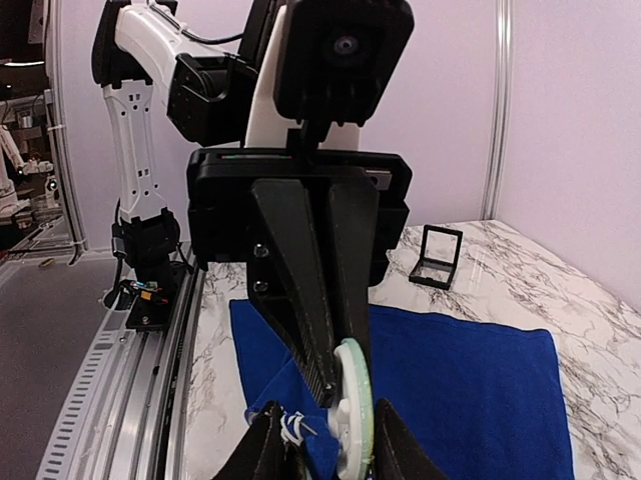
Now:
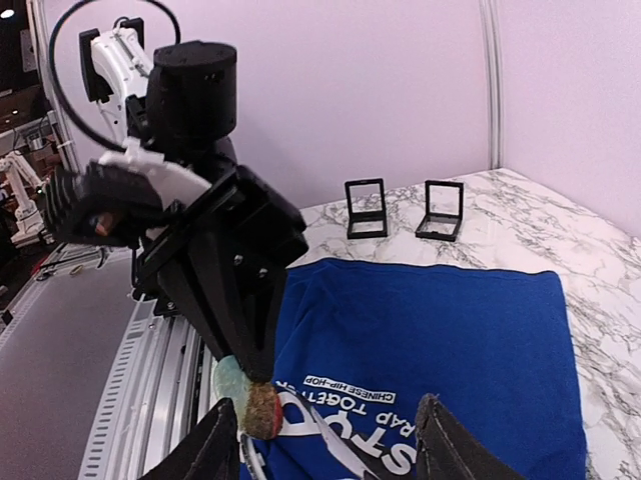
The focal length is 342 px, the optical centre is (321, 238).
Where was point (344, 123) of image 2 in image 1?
hidden
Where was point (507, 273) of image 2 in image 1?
[501, 328]
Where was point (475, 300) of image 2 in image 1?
[469, 353]
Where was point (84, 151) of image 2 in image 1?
[74, 139]
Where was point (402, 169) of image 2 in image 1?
hidden
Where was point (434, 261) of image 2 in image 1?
[428, 308]
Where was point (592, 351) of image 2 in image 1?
[583, 411]
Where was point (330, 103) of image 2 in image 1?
hidden
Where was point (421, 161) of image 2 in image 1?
[416, 203]
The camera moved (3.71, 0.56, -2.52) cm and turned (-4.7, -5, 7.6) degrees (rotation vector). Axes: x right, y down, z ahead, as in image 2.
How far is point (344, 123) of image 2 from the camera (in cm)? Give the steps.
Match in image 1: hidden, so can't triangulate
Depth ≈ 71.7 cm
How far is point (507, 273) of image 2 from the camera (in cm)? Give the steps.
Match in image 1: (501, 328)
Lens distortion: too large to triangulate
Depth ≈ 42.4 cm
